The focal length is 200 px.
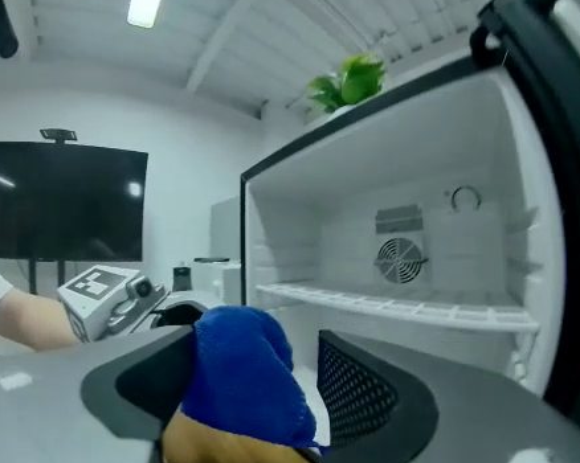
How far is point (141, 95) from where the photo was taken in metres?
1.379

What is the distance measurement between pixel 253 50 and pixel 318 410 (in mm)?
2454

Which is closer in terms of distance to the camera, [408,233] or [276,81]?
[408,233]

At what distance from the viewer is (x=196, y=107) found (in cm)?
179.3

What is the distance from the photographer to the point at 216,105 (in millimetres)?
1969

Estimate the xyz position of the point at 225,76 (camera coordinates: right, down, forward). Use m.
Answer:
(-0.643, -1.733, 1.805)

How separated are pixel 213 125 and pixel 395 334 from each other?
7.579 ft

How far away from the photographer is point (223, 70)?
5.645 feet

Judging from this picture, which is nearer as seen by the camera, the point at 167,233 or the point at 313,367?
the point at 313,367

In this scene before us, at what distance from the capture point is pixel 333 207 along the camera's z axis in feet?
1.550

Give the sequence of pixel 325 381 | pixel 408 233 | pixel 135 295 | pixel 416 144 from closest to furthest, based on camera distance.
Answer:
1. pixel 325 381
2. pixel 135 295
3. pixel 416 144
4. pixel 408 233

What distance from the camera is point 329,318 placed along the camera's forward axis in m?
0.461

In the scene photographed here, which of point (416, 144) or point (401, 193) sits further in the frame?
point (401, 193)

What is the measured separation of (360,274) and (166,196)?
5.525 feet

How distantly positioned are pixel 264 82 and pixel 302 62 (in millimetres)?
503

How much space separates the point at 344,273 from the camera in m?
0.442

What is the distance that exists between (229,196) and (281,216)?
168.0 centimetres

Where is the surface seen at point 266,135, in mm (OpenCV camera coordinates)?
(-253, -1163, 2276)

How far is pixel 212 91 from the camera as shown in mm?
1942

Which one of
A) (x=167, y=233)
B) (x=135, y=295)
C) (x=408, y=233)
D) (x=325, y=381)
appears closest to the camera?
(x=325, y=381)

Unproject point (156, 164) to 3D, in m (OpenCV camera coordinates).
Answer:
(-1.157, -0.607, 1.475)

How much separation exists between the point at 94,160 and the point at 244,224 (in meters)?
1.264

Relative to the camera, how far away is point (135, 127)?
1350 millimetres
